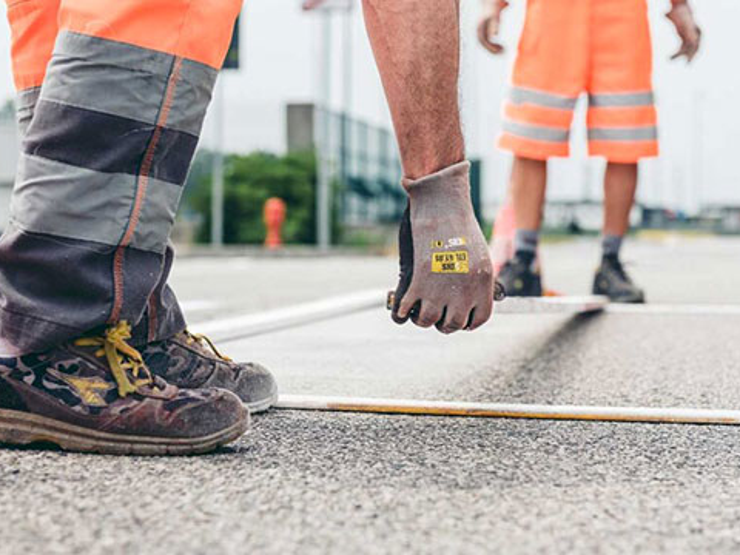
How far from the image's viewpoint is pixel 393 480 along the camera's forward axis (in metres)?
1.30

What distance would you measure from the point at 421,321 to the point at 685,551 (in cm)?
68

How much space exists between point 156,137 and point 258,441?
0.44m

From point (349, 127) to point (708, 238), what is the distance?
4574cm

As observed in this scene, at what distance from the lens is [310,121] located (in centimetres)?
3019

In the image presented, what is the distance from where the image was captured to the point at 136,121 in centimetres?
144

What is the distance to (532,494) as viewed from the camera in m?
1.22

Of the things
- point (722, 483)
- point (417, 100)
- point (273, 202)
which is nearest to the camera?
point (722, 483)

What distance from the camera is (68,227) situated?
4.66 ft

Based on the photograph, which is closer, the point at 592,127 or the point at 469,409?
the point at 469,409

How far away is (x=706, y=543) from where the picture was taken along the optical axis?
40.5 inches

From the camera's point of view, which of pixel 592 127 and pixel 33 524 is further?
pixel 592 127

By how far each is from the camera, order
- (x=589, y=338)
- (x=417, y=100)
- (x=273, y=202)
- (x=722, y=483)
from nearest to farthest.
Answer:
(x=722, y=483) → (x=417, y=100) → (x=589, y=338) → (x=273, y=202)

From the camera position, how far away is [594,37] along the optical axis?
3.49 meters

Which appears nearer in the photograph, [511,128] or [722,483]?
[722,483]

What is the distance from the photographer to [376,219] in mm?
29985

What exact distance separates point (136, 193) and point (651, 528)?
0.77 meters

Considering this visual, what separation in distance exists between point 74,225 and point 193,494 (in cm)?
41

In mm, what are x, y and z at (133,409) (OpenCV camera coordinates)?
(-310, 173, 1465)

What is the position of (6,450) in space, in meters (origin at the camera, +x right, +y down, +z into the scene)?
(-0.48, 0.23, 1.48)

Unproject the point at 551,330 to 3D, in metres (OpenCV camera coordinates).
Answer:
(0.56, 0.16, 3.42)

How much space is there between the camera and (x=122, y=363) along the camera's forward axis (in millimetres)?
1518

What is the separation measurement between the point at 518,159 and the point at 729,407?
5.53 ft
